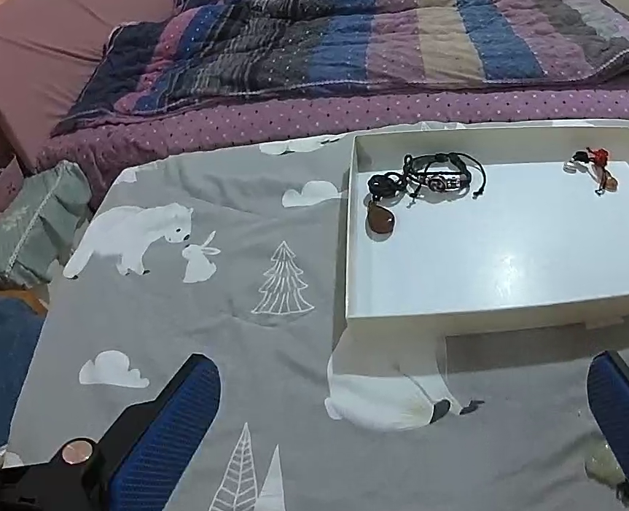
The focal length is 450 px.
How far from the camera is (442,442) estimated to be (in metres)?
0.27

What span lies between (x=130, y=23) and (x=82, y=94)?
37.3 cm

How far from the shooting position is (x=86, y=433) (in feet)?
1.05

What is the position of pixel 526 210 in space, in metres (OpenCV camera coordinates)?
(0.203, -0.043, 0.399)

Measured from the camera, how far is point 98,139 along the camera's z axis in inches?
49.62

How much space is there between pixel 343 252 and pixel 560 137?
0.904 feet

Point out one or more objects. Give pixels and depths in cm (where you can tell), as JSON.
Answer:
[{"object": "pale green stone", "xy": [606, 461]}, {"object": "small red-and-brown charm", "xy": [595, 165], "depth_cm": 41.8}, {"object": "brown pendant", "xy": [380, 221], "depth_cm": 41.1}, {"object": "striped quilt", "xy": [372, 45], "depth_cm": 125.8}]

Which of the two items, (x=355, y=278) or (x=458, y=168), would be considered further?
(x=458, y=168)

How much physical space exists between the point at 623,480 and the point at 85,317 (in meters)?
0.47

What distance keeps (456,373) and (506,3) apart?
1.64m

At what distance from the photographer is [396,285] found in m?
0.37

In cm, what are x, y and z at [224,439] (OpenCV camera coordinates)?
(-6.9, 13.1, 30.2)

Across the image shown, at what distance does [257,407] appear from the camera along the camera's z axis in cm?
31.7

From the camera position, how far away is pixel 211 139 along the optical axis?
3.928ft

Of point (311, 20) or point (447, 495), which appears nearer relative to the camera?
point (447, 495)

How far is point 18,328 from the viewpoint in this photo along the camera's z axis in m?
0.80

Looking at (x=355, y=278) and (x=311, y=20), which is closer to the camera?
(x=355, y=278)

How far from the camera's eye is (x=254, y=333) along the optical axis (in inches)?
14.27
